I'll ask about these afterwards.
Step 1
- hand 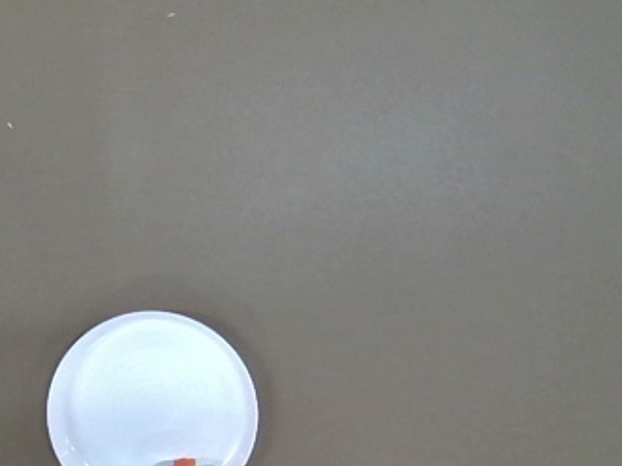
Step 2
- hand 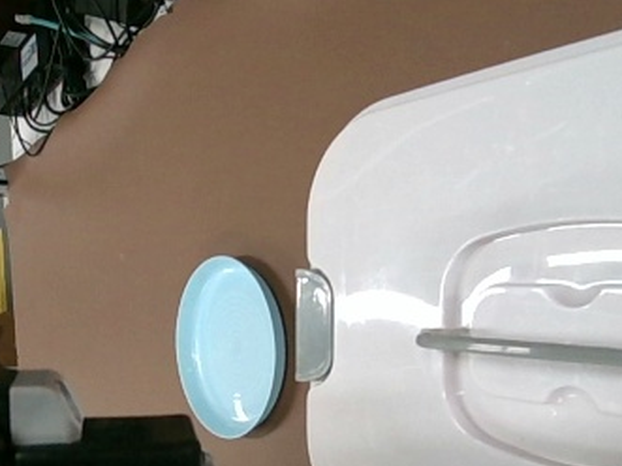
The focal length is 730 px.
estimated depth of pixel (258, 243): 69.6 centimeters
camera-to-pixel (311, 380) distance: 41.0 centimeters
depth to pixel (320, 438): 40.2 centimeters
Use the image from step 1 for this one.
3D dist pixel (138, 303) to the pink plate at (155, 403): 8.9 centimeters
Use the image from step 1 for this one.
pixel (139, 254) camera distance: 62.3 centimeters
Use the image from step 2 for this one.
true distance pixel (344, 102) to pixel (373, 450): 32.4 centimeters
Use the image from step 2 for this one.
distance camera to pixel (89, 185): 100.6 centimeters
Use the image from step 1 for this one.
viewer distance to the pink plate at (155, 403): 61.7 centimeters
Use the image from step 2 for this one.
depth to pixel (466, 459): 33.1 centimeters
